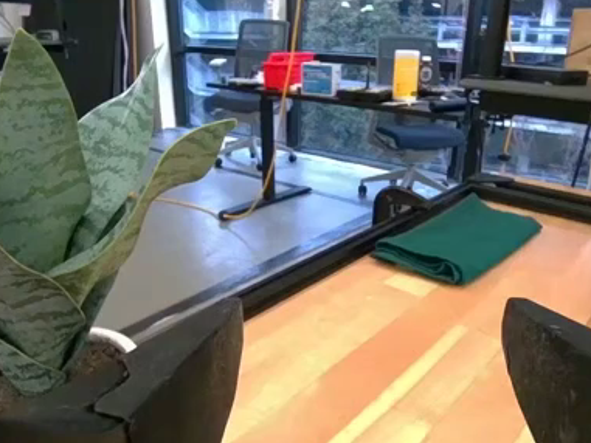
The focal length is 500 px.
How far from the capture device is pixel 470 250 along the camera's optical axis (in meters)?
0.575

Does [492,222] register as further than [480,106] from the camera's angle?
No

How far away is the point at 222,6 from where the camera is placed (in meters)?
4.320

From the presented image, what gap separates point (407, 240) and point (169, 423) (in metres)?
0.550

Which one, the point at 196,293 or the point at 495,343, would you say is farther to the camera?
the point at 196,293

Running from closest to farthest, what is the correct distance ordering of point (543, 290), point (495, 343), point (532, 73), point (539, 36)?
1. point (495, 343)
2. point (543, 290)
3. point (532, 73)
4. point (539, 36)

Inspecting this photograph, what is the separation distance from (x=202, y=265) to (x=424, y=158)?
5.984 feet

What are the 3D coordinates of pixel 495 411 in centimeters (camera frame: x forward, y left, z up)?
(34.6, -14.4, -13.7)

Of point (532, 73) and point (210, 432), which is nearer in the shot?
point (210, 432)

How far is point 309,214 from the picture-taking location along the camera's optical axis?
10.378 ft

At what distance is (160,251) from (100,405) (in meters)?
2.672

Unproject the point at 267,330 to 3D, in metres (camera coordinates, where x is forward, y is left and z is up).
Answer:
(0.441, 0.024, -0.096)

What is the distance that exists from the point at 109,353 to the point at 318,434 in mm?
142

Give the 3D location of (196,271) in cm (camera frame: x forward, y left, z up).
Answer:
(241.8, 46.7, -24.1)

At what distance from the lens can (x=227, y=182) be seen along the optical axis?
12.227ft

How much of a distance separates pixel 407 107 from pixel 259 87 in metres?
0.932

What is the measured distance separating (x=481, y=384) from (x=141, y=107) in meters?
0.307

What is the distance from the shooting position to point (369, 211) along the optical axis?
10.633 ft

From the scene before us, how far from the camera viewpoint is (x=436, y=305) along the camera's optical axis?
19.05 inches

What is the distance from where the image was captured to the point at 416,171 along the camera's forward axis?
3460 mm

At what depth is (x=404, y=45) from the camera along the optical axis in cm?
272.4

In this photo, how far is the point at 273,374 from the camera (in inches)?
15.20

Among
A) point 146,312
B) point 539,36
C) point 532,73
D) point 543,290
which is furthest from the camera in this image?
point 539,36
